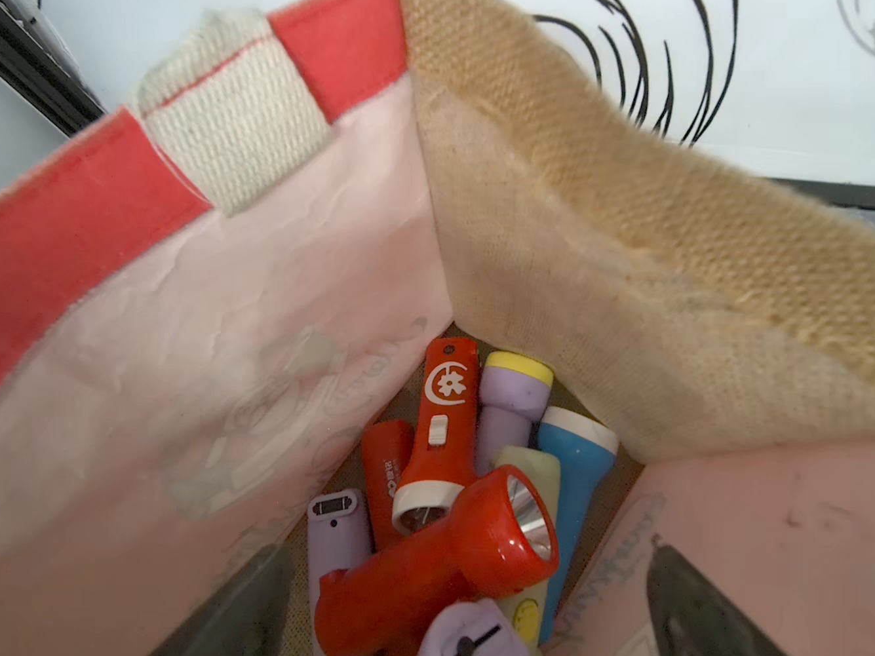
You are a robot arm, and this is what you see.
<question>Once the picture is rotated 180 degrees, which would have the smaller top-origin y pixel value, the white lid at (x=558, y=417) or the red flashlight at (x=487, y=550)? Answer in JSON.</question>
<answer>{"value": "the red flashlight"}</answer>
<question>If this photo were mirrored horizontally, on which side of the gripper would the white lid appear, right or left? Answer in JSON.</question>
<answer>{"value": "left"}</answer>
